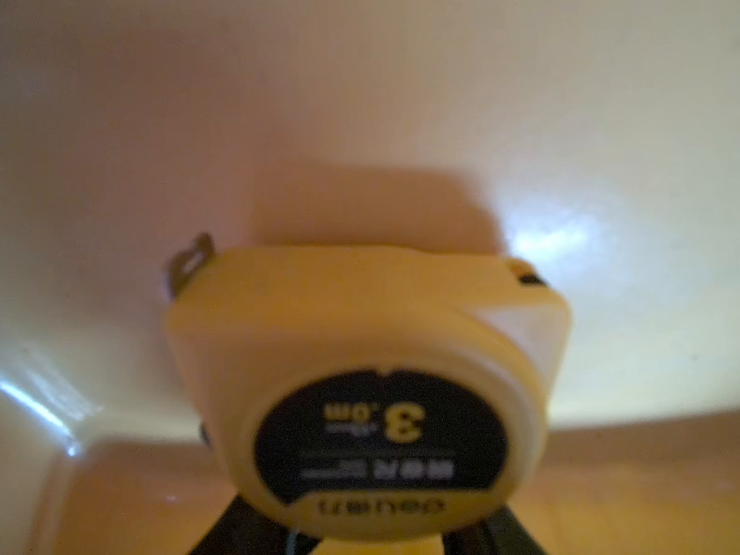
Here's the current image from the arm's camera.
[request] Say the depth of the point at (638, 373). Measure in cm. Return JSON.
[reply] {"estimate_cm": 8.3}
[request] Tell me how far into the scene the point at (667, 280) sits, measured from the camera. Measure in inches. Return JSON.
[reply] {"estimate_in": 2.6}
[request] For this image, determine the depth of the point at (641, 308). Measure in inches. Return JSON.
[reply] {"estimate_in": 2.8}
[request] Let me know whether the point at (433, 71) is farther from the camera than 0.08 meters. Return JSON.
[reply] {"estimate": false}
